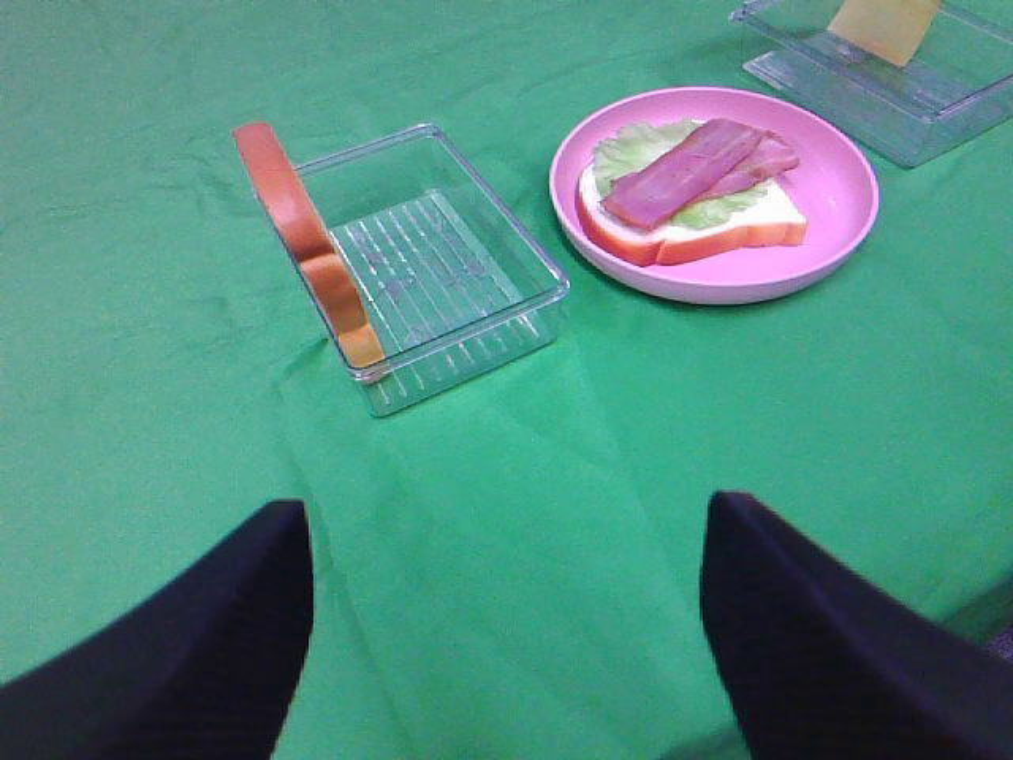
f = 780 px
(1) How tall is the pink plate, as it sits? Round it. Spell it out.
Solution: three centimetres
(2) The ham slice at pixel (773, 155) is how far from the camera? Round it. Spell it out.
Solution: fifty-three centimetres
